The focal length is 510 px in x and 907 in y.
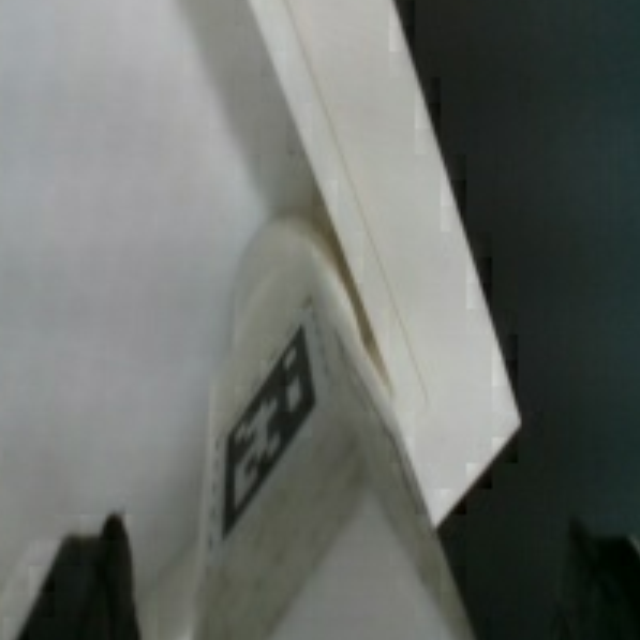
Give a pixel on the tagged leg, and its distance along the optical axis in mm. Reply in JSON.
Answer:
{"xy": [300, 432], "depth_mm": 80}

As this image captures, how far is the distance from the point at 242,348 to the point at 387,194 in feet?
0.137

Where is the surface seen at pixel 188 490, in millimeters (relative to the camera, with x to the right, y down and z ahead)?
(-41, 30, 160)

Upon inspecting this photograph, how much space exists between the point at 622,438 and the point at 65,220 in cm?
18.9

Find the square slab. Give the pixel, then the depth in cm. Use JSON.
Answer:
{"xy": [371, 175], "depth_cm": 12.5}

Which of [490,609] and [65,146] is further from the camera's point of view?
[490,609]

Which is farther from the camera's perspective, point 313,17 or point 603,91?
point 603,91

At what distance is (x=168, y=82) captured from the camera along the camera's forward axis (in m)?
0.137

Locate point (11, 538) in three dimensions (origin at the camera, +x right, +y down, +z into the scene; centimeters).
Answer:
(-9.3, 3.7, 15.4)

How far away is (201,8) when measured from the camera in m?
0.135

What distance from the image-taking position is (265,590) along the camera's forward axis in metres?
0.068

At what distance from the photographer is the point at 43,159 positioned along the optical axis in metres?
0.136

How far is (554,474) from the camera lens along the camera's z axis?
0.184 m

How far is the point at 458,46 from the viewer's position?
149mm

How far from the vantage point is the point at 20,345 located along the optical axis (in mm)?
144

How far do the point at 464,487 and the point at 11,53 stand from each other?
13.8 cm

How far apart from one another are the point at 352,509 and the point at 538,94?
12.4 cm

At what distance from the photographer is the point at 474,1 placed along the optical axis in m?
0.147

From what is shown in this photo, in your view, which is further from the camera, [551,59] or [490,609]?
[490,609]
